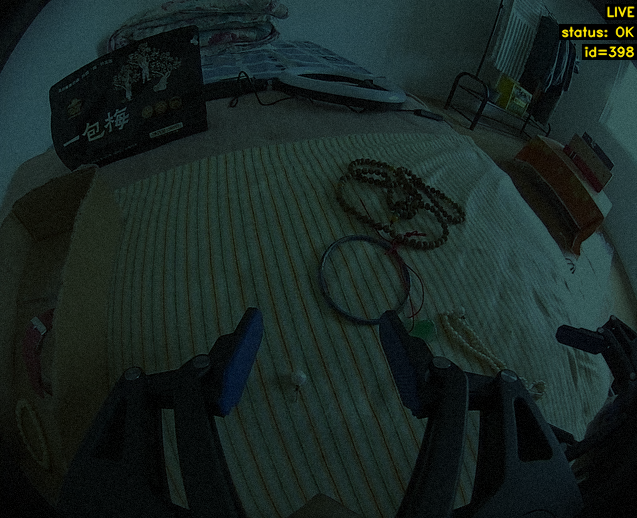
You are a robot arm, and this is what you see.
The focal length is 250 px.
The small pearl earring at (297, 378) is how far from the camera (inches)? 4.9 inches.
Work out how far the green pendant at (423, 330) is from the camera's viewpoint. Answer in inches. 6.1 inches.
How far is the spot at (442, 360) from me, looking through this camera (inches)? 2.8 inches.
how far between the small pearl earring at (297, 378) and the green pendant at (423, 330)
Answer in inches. 3.6 inches.
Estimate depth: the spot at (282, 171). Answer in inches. 8.9 inches.
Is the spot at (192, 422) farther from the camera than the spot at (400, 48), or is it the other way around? The spot at (400, 48).
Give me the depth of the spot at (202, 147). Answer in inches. 9.9 inches.
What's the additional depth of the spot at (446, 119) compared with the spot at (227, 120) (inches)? 41.5 inches.
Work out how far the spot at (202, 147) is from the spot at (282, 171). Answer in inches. 4.5 inches.
